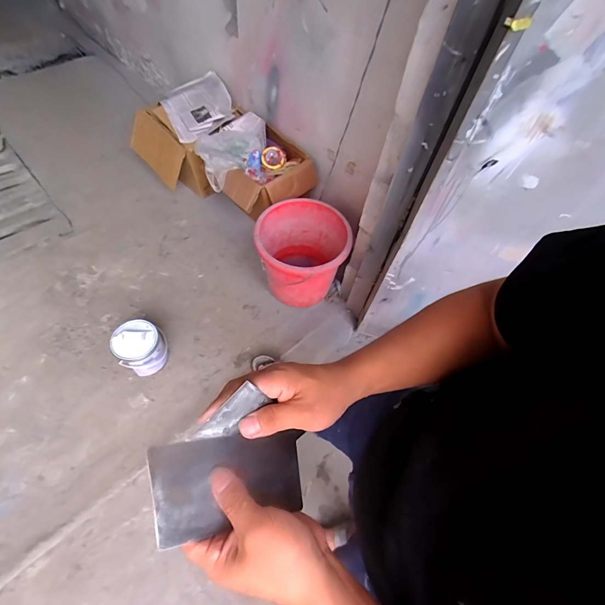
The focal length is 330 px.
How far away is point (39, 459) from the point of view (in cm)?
108.4

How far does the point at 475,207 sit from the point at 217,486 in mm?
801

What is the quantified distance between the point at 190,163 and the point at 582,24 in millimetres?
1543

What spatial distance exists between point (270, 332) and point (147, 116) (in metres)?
1.241

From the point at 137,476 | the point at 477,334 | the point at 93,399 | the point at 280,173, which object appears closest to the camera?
the point at 477,334

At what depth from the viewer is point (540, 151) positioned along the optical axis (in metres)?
0.668

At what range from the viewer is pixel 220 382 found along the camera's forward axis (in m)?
1.316

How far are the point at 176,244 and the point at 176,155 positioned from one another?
45.9 cm

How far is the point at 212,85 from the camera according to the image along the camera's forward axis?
5.493 ft

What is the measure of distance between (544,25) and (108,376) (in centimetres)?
149.1

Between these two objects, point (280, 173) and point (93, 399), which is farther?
point (280, 173)

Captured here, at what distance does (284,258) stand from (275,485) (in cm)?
134.4

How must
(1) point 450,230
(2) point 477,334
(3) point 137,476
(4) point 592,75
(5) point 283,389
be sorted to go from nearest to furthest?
(5) point 283,389
(2) point 477,334
(4) point 592,75
(1) point 450,230
(3) point 137,476

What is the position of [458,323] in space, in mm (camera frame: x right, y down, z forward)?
(169, 23, 360)

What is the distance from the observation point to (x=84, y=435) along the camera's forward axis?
110.9cm

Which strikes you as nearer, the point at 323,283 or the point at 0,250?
the point at 323,283

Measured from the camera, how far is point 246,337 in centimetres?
141.8

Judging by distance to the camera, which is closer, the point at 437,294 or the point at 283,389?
the point at 283,389

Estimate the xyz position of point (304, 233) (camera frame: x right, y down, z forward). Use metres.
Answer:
(0.009, -0.312, 1.506)

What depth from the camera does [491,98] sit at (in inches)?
23.85

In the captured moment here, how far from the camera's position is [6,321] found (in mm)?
1353

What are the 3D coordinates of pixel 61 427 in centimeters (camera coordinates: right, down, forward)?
(-81.9, 42.6, 112.8)

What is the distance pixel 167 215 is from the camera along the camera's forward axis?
1.743m
